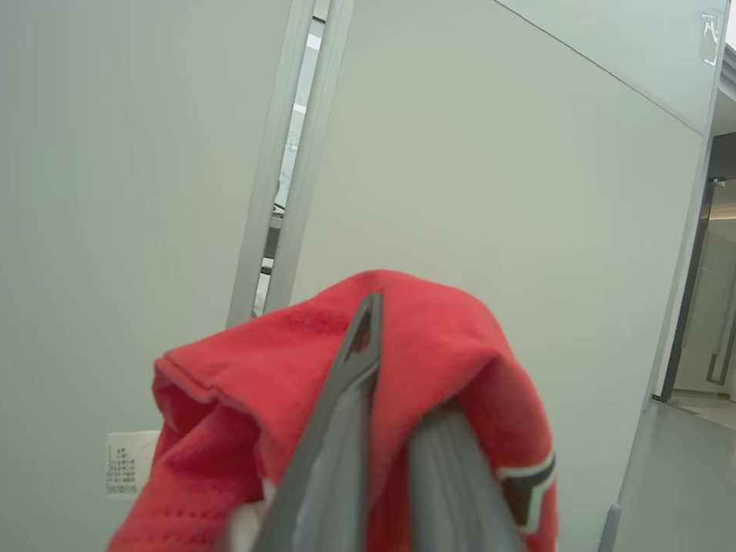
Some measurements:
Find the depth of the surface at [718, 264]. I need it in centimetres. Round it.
356 cm.
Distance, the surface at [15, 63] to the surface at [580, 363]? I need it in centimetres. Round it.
109 cm.
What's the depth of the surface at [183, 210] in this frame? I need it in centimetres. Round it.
53 cm.
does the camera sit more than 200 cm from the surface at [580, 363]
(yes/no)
No.
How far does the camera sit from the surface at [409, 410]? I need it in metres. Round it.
0.07 m.
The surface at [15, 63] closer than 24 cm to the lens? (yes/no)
No.
